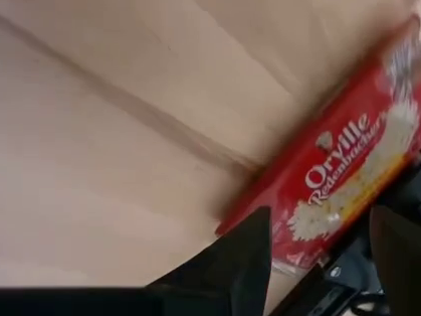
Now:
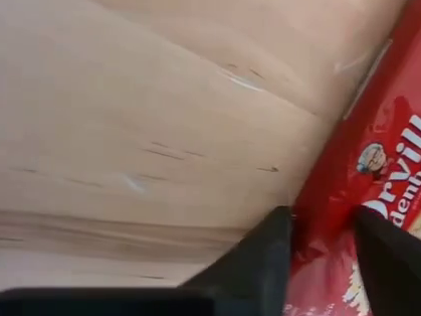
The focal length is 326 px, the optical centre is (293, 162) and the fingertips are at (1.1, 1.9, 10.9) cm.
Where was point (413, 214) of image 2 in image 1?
[340, 183]
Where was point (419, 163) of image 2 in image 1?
[348, 150]
